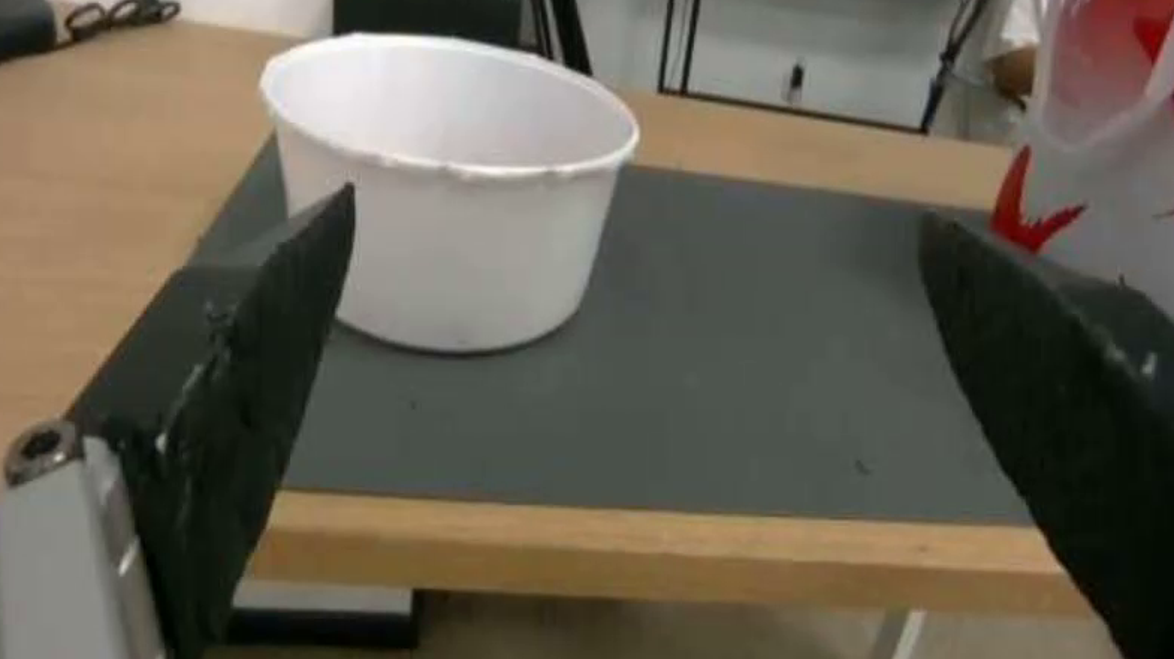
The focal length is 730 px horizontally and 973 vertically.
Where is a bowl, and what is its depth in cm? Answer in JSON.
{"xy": [450, 186], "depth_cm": 35.6}
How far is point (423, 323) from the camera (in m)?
0.391
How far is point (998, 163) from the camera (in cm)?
93.4
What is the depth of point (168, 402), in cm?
7.6
